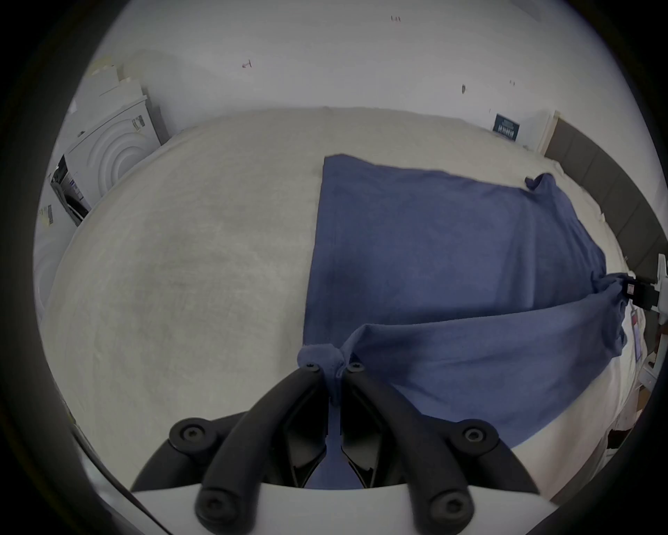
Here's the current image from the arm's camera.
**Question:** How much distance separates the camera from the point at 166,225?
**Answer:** 0.221 metres.

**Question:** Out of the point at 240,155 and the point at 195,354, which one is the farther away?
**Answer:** The point at 240,155.

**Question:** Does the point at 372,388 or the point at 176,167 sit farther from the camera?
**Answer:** The point at 176,167.

